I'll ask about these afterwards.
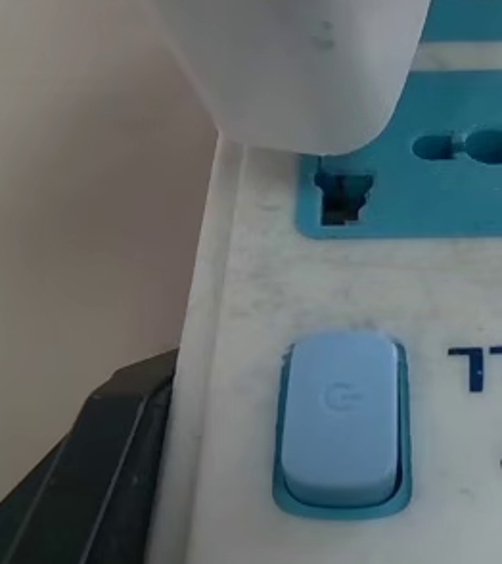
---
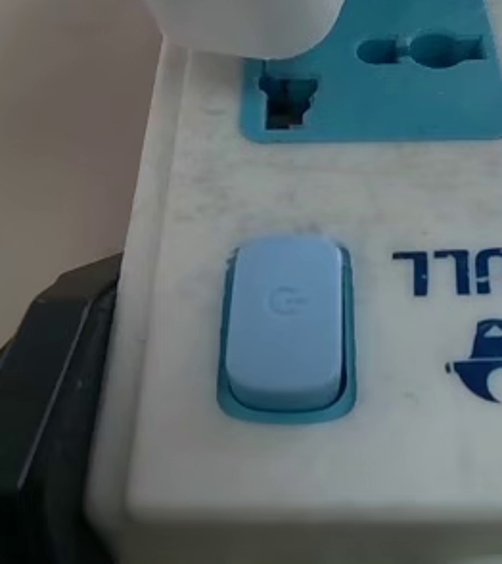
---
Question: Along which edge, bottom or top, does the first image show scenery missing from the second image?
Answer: top

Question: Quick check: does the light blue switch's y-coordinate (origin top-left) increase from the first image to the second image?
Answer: no

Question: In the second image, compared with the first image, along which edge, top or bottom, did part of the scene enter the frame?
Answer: bottom

